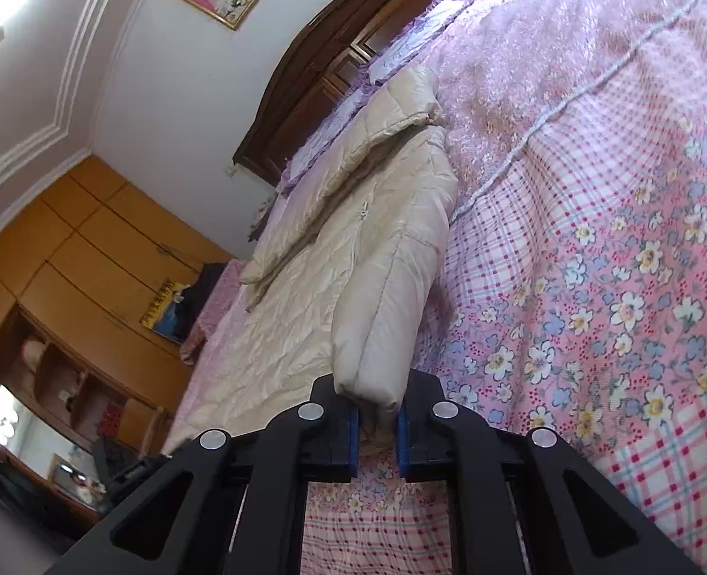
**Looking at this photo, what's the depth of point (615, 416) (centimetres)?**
Approx. 6.1 cm.

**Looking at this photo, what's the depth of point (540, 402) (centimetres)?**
Approx. 8.4 cm.

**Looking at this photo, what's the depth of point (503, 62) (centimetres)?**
Approx. 25.1 cm.

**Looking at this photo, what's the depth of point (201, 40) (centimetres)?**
Approx. 156.0 cm.

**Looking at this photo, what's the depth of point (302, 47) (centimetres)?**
Approx. 158.6 cm.

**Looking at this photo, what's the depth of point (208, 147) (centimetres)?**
Approx. 215.6 cm.

